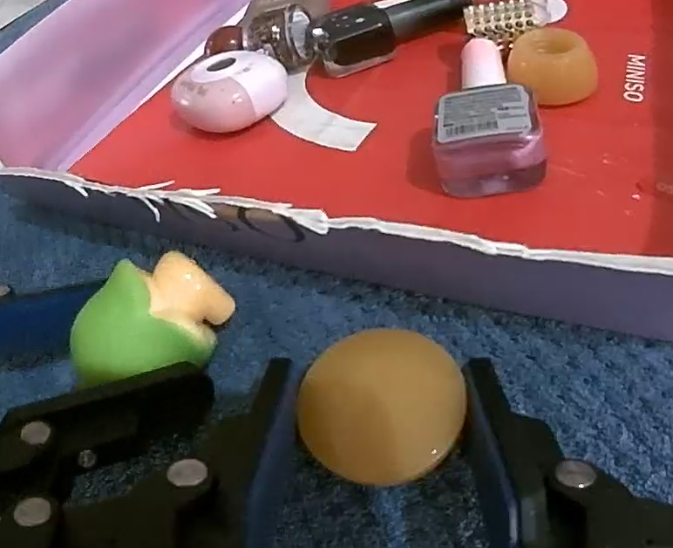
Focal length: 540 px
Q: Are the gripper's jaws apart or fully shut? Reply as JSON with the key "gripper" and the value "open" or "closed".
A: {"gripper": "open"}
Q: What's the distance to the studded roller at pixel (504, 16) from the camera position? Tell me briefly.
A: Roughly 0.193 metres from the viewpoint.
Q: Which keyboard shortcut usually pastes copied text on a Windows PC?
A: Ctrl+V
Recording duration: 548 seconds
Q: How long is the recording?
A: 548 seconds
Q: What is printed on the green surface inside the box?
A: The surface is red; it says MINISO.
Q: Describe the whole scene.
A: A black gripper has its jaws on either side of a smooth, rounded tan object above a blue fabric surface, with a small green and peach figure nearby. Behind them is a shallow box with a red inside and a torn white edge, holding small bottles, a pink oval item, a ring-like orange object and a gold studded piece.
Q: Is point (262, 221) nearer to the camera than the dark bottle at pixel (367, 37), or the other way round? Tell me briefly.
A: Point (262, 221) is closer to the camera.
